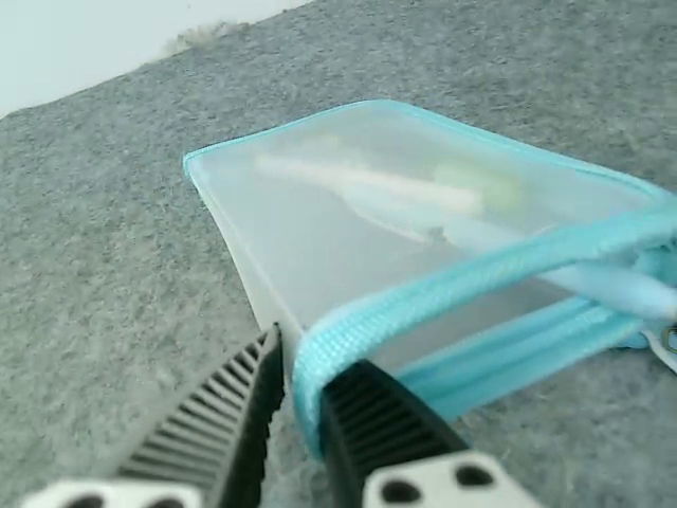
Q: what is distance of the surface at (357, 310) to the camera
Answer in a sentence.
A: The surface at (357, 310) appears at a camera distance of 0.112 meters.
Q: Is the surface at (611, 186) nearer the camera than the surface at (572, 48) is?
A: Yes
Q: In the actual world, the surface at (238, 326) is how far from the surface at (611, 186)? Answer in a sentence.
A: The surface at (238, 326) and the surface at (611, 186) sit about 0.166 meters from each other.
Q: How far into the scene is the surface at (359, 441), counting from the camera? Answer in a sentence.
A: The surface at (359, 441) lies at roughly 0.086 meters from the camera.
Q: what is distance between the surface at (556, 218) and the surface at (359, 441)
Answer in a sentence.
A: Between the surface at (556, 218) and the surface at (359, 441), the distance is 0.148 meters.
Q: Depth of the surface at (556, 218) from the viewer? Answer in a sentence.
A: In camera coordinates, the surface at (556, 218) has a depth of 0.196 meters.
Q: Guess how far the surface at (238, 326) is from the lens. Answer in a sentence.
A: The surface at (238, 326) sits 0.209 meters from the camera.
